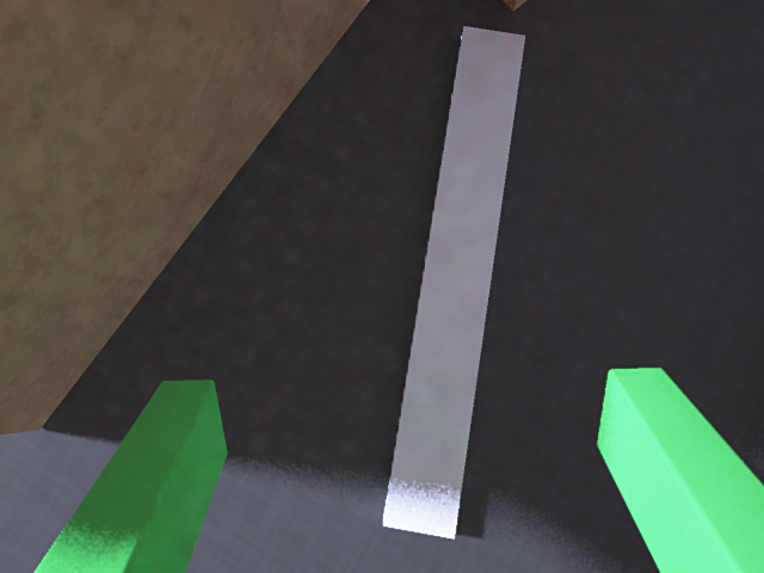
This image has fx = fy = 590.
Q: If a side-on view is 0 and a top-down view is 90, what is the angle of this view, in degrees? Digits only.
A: 80
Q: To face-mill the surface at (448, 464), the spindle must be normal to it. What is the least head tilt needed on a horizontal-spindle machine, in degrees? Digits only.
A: 90
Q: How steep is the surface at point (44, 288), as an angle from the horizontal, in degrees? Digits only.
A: 90
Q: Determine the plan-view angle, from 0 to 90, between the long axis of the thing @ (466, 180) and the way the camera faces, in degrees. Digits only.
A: 10
